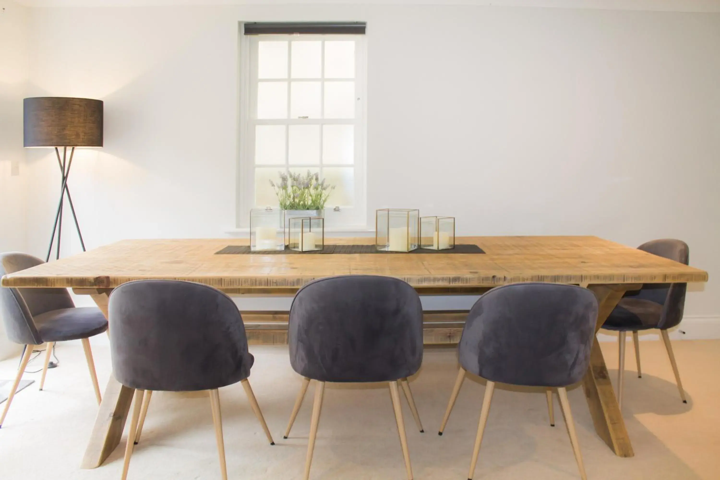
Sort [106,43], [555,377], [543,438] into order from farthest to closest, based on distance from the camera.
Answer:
1. [106,43]
2. [543,438]
3. [555,377]

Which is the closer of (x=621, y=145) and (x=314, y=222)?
(x=314, y=222)

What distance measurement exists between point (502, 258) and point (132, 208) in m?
2.81

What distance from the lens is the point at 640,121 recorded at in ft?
14.0

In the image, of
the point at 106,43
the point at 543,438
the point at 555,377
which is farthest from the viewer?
the point at 106,43

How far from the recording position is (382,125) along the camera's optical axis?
4.21 metres

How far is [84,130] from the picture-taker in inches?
151

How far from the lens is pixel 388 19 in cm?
416

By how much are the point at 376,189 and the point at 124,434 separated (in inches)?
92.3

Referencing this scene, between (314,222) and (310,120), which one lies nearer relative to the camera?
(314,222)

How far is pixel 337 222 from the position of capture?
438cm

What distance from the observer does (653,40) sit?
4.24 m

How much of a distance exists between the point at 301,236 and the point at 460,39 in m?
2.17

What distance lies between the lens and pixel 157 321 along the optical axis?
2.07 metres

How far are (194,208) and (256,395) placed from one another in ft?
5.34

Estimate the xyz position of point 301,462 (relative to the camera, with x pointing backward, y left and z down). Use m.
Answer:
(-2.47, 0.25, 0.97)

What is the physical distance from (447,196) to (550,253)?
1388 millimetres

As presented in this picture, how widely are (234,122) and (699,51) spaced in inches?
138

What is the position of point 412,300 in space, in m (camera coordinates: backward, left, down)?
(-2.15, -0.20, 0.23)

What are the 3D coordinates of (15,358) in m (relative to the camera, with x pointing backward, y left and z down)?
(-3.95, 2.39, 0.82)

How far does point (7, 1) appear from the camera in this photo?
12.9 ft

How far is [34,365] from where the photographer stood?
3.77 meters
